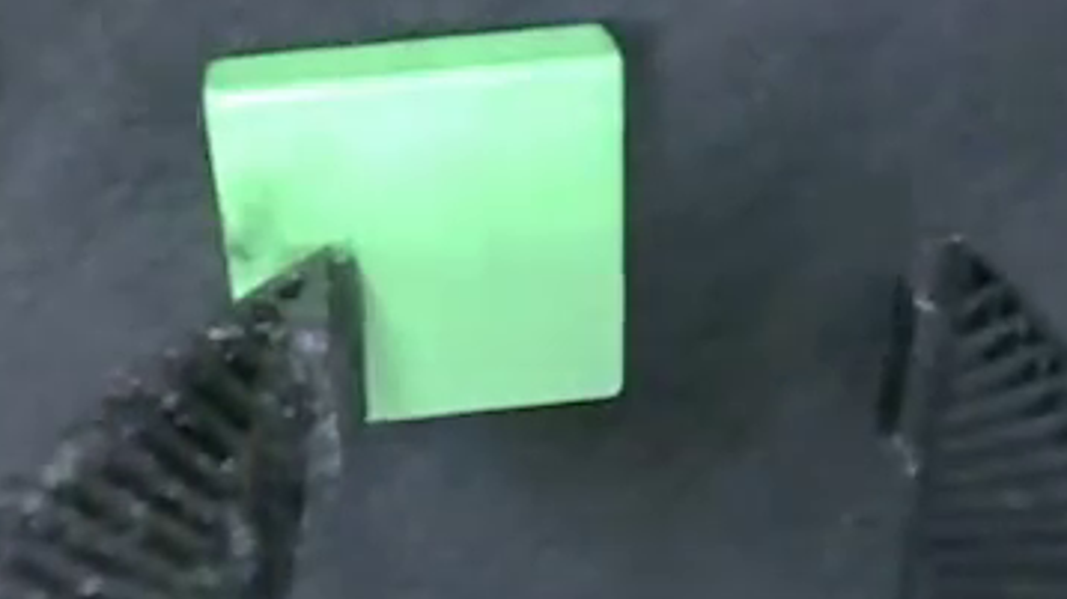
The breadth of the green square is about 35 mm.
